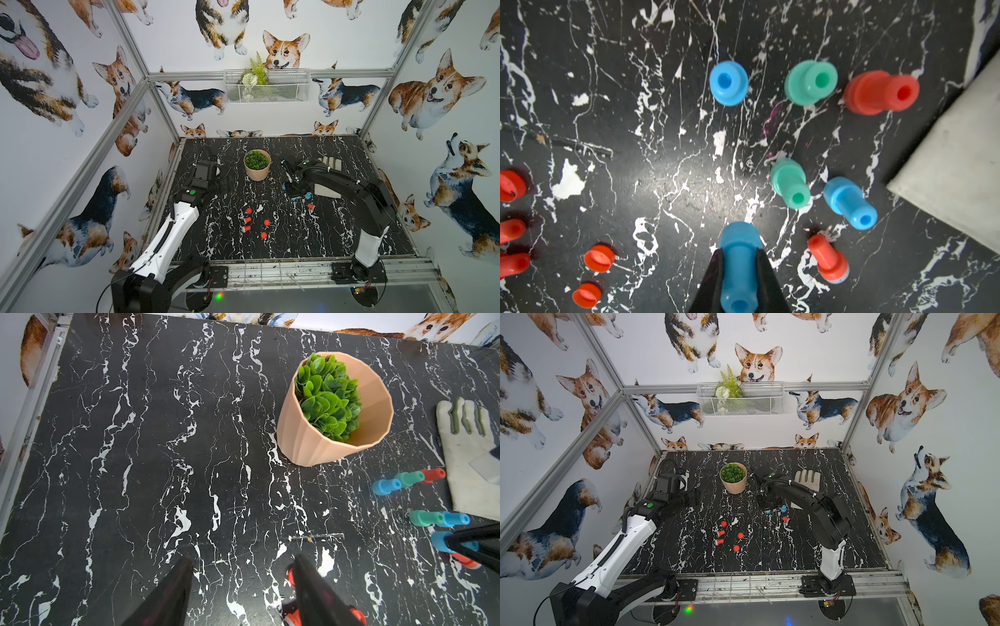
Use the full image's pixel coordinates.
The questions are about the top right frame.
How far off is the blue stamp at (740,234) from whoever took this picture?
9.5 centimeters from the camera.
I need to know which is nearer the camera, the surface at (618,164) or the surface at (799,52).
The surface at (799,52) is nearer the lens.
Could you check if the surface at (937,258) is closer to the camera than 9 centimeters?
No
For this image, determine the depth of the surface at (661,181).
Approximately 15.6 centimeters.
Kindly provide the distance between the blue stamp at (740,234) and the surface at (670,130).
Somewhere around 9.6 centimeters.
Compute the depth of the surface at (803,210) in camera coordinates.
The camera is 16.2 centimeters from the surface at (803,210).
